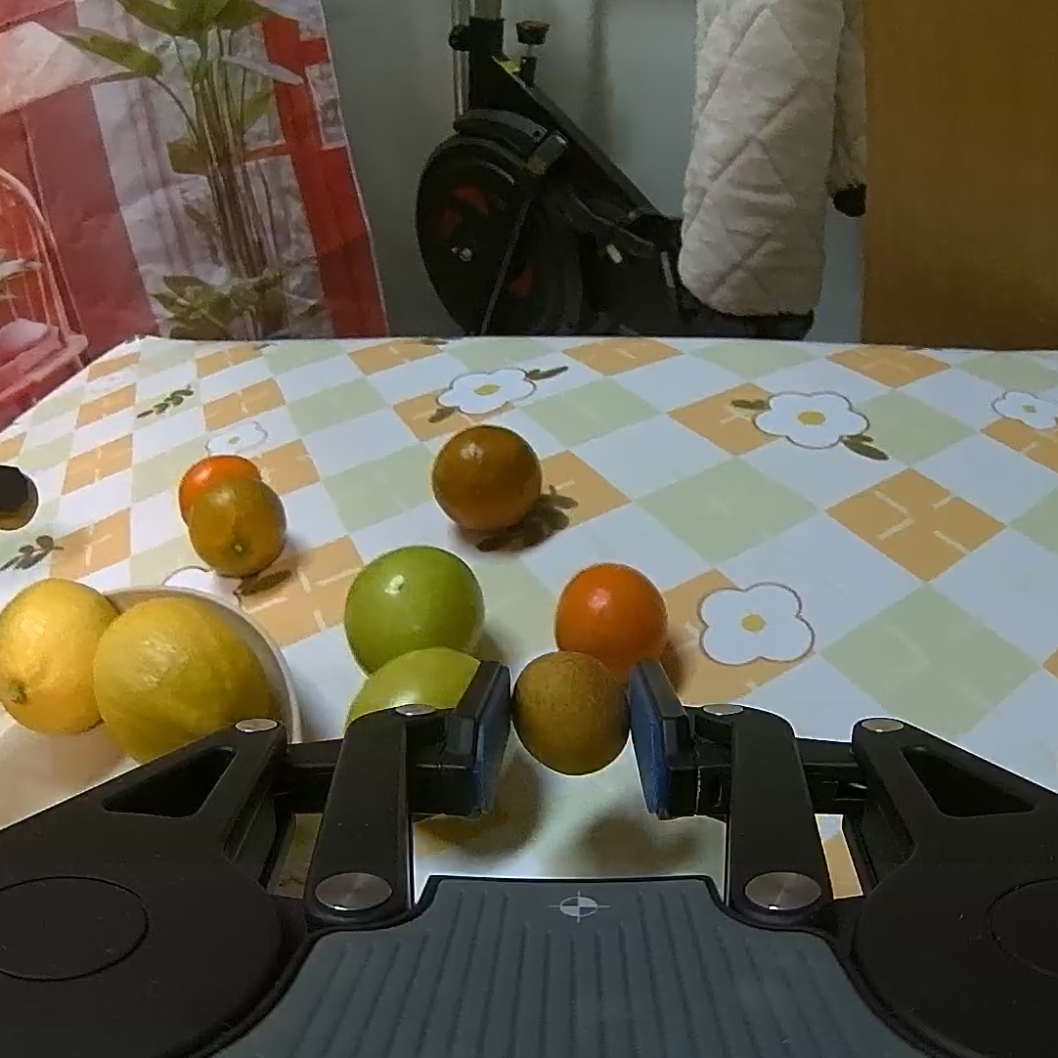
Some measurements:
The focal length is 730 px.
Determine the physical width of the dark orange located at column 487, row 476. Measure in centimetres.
4.4
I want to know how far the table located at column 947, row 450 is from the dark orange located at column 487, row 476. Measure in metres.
0.211
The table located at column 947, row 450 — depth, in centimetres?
31.1
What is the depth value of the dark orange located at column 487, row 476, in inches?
11.1
